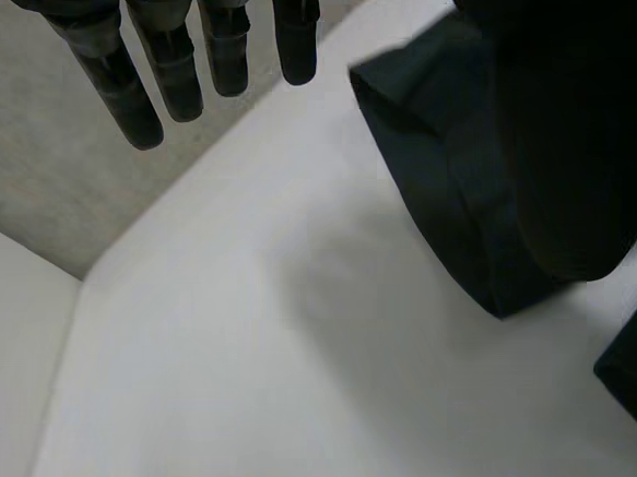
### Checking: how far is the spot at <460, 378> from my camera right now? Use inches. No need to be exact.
7 in

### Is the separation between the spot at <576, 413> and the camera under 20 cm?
yes

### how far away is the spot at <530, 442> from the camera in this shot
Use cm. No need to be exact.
14 cm

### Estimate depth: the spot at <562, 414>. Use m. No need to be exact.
0.14 m

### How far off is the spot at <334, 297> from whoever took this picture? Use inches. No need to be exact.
9 in

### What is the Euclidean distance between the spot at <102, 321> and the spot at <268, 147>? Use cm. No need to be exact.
25 cm

